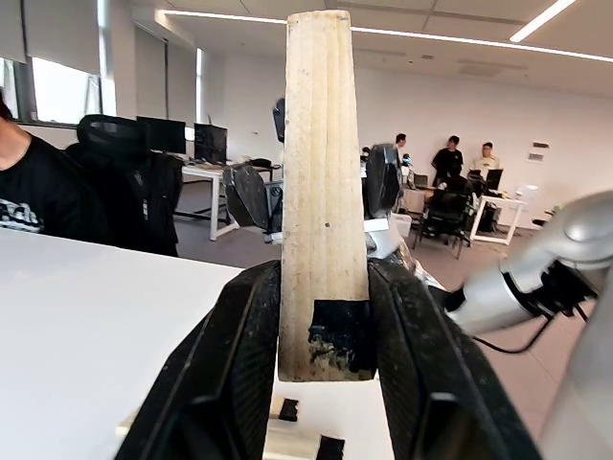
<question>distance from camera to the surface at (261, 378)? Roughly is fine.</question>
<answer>About 7 centimeters from the camera.</answer>
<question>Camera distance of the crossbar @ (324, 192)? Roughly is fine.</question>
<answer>Maybe 10 centimeters.</answer>
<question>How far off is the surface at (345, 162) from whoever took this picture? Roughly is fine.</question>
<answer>The surface at (345, 162) sits about 10 centimeters away.</answer>
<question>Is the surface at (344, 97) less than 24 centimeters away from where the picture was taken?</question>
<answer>yes</answer>
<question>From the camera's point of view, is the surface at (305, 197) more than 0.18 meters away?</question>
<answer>no</answer>
